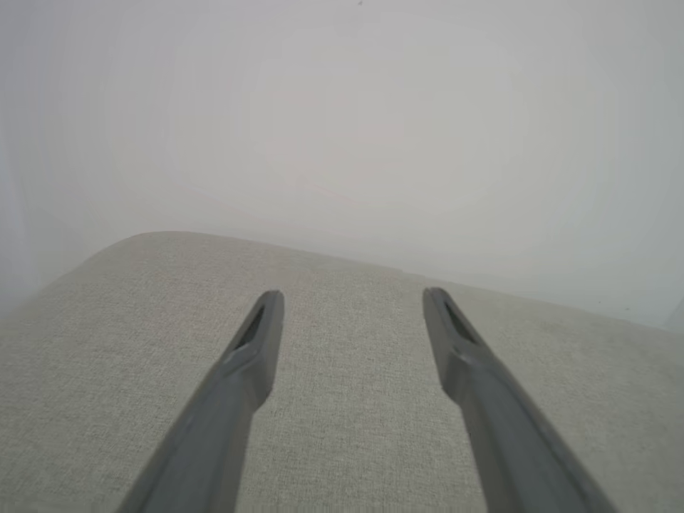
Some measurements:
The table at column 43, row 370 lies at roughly 26 centimeters from the camera.
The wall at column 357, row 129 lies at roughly 57 centimeters from the camera.
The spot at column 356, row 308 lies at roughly 38 centimeters from the camera.
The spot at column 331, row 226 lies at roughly 65 centimeters from the camera.
